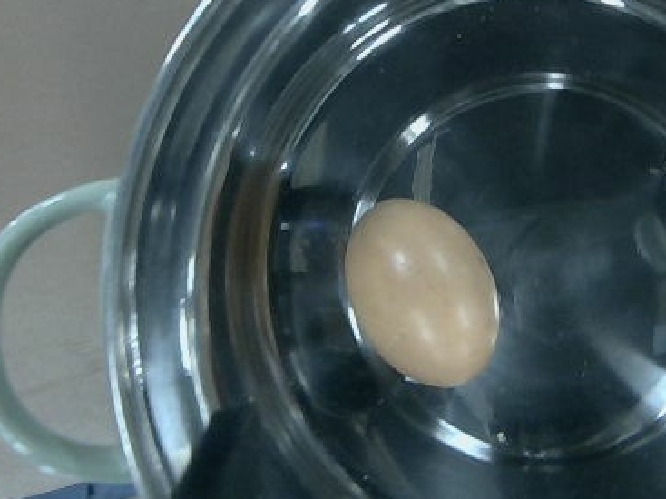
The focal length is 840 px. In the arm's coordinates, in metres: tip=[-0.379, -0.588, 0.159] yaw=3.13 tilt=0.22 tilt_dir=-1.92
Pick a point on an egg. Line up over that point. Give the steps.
Egg: at (420, 282)
Where the gripper would land: (432, 355)
Gap right in the picture ≈ -0.004 m
Gap up in the picture ≈ 0.022 m
Picture right, in the arm's axes = (cos(yaw), sin(yaw)) = (cos(3.13), sin(3.13)) = (-1.000, 0.012)
Picture up, in the arm's axes = (-sin(yaw), cos(yaw)) = (-0.012, -1.000)
Move = gap right × picture right + gap up × picture up = -0.004 × (-1.000, 0.012) + 0.022 × (-0.012, -1.000) = (0.004, -0.022) m
New position = tip + move = (-0.379, -0.588) + (0.004, -0.022) = (-0.375, -0.610) m
Distance to move = √(0.004² + (-0.022)²) = 0.022 m
Already lined up (within 0.02 m)? 0.022 ≥ 0.02, so no
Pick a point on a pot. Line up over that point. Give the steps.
Pot: at (637, 33)
Where the gripper would land: (432, 355)
Gap right in the picture ≈ 0.066 m
Gap up in the picture ≈ 0.100 m
Picture right, in the arm's axes = (cos(yaw), sin(yaw)) = (cos(3.13), sin(3.13)) = (-1.000, 0.012)
Picture up, in the arm's axes = (-sin(yaw), cos(yaw)) = (-0.012, -1.000)
Move = gap right × picture right + gap up × picture up = 0.066 × (-1.000, 0.012) + 0.100 × (-0.012, -1.000) = (-0.067, -0.099) m
New position = tip + move = (-0.379, -0.588) + (-0.067, -0.099) = (-0.446, -0.687) m
Distance to move = √((-0.067)² + (-0.099)²) = 0.120 m
Already lined up (within 0.02 m)? 0.120 ≥ 0.02, so no
